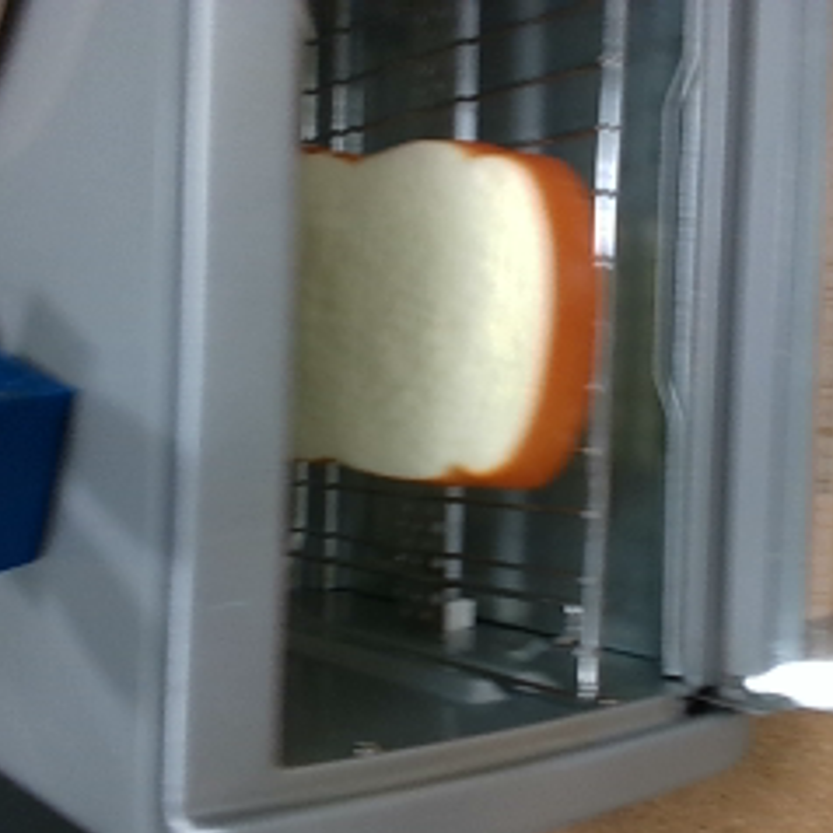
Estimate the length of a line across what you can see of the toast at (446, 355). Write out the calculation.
Real span ≈ 10.0 cm
Opposite edges: (446, 141), (446, 484)
Span in the image = 484 − 141 = 343 px
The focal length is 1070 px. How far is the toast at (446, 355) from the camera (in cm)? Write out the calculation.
Depth = focal length × real span ÷ span in the image = 1070 × 10.0 ÷ 343 = 31.2 cm
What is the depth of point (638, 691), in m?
0.324
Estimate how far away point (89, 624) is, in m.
0.270
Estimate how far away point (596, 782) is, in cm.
29.5
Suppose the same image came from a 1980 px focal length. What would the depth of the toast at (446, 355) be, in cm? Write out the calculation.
Depth = focal length × real span ÷ span in the image = 1980 × 10.0 ÷ 343 = 57.7 cm
